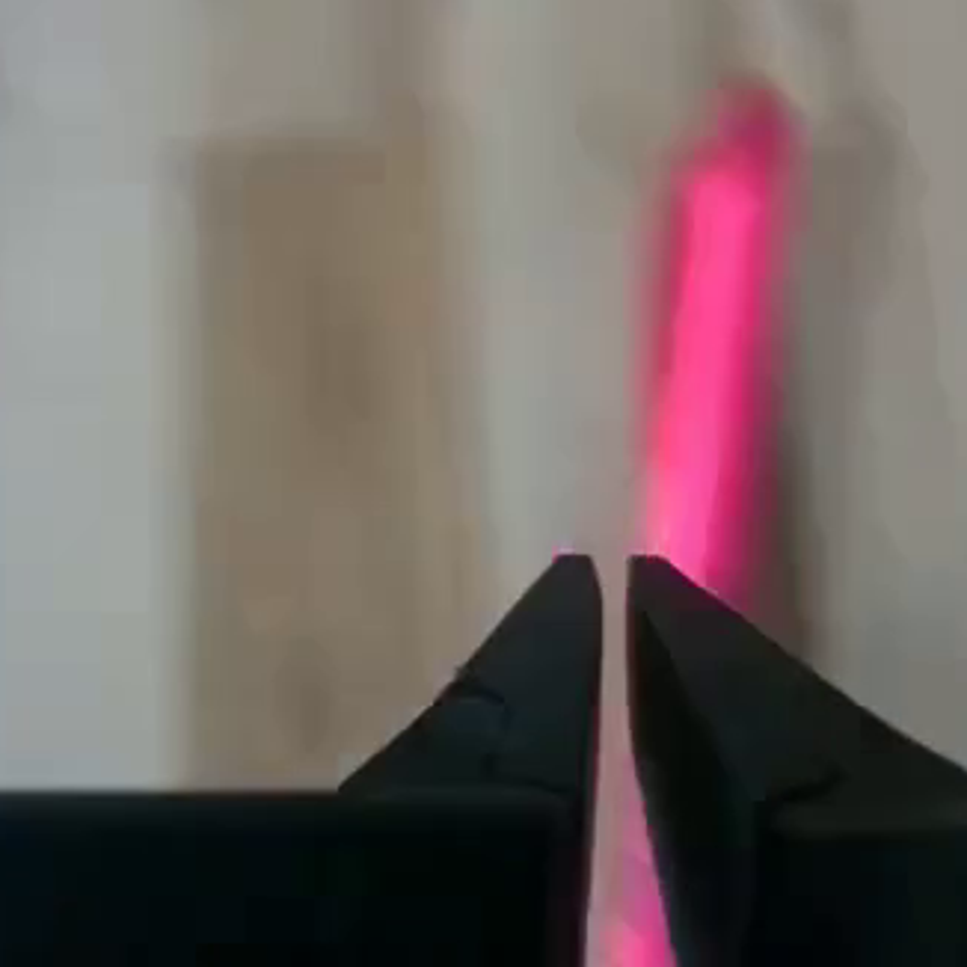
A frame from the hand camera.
* **lateral gap from the fingertips to the thin pink-red pen seen at (701, 404):** Right 12 millimetres
* **wrist frame vert delta from the gripper axis to the thin pink-red pen seen at (701, 404):** Up 15 millimetres
* **fingertip approach distance the thin pink-red pen seen at (701, 404):** 28 millimetres
